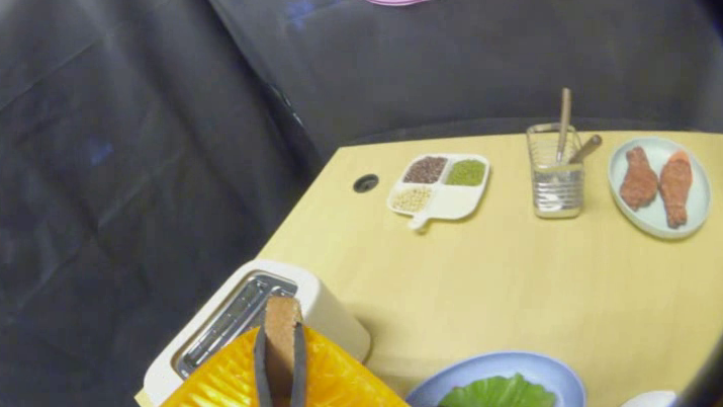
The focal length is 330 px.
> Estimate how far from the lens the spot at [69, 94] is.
49.9 cm
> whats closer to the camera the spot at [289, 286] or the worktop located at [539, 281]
the spot at [289, 286]
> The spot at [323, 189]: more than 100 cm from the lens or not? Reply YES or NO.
NO
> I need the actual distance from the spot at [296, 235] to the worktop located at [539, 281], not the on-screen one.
46.5 cm
